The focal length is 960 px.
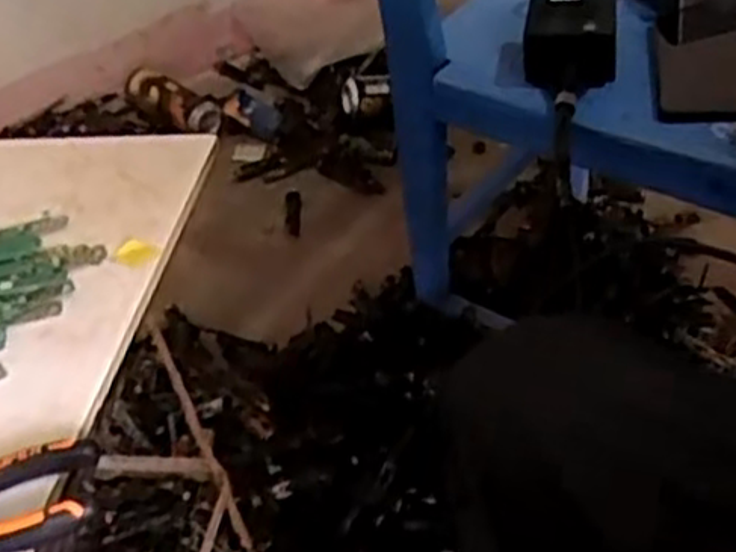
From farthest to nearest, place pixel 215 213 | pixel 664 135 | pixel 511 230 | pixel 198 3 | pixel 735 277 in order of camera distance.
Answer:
pixel 198 3, pixel 215 213, pixel 511 230, pixel 735 277, pixel 664 135

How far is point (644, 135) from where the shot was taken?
2.194 ft

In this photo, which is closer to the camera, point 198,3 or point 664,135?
point 664,135

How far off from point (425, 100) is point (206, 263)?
511mm

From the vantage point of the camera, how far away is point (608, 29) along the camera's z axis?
27.40 inches

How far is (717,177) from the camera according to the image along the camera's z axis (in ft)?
2.096

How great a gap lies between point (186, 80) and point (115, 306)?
85.2cm

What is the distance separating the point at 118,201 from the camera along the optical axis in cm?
67.8

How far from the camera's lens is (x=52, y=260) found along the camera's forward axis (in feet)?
2.054

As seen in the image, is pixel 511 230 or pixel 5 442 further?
pixel 511 230

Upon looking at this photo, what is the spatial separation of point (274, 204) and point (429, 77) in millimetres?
539

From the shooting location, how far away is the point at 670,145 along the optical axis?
65.5 cm

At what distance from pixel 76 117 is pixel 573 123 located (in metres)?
0.881

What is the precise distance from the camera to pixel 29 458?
0.502 m

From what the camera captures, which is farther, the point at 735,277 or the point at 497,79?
the point at 735,277

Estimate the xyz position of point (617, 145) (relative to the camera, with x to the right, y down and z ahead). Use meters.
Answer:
(0.182, -0.095, 0.681)

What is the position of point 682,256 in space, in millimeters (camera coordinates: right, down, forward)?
(356, -22, 1046)

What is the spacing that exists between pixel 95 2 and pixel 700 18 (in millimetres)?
948

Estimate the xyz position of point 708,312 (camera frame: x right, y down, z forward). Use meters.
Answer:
(0.374, 0.040, 1.013)

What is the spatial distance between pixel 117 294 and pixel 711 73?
1.665ft

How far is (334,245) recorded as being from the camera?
1.242 m

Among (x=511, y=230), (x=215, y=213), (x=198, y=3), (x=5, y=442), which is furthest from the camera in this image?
(x=198, y=3)

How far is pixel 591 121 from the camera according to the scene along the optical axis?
2.259ft
